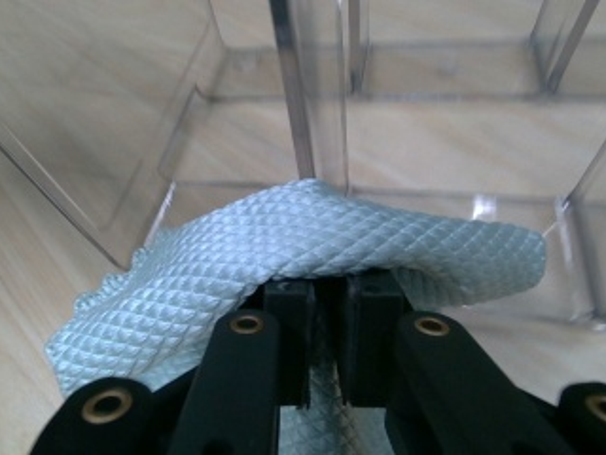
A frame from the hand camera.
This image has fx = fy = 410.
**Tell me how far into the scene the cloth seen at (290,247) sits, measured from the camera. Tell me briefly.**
The estimated depth of the cloth seen at (290,247) from the camera is 8.2cm.

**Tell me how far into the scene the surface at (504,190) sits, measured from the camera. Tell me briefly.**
The estimated depth of the surface at (504,190) from the camera is 15.8cm.

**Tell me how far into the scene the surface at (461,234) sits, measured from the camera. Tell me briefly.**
The estimated depth of the surface at (461,234) from the camera is 9.0cm.

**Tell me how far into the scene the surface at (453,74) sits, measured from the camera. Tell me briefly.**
The estimated depth of the surface at (453,74) from the camera is 19.7cm.

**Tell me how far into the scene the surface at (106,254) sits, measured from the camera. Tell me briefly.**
The estimated depth of the surface at (106,254) from the camera is 16.2cm.

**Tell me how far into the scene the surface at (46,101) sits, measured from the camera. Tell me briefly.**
The estimated depth of the surface at (46,101) from the camera is 22.9cm.

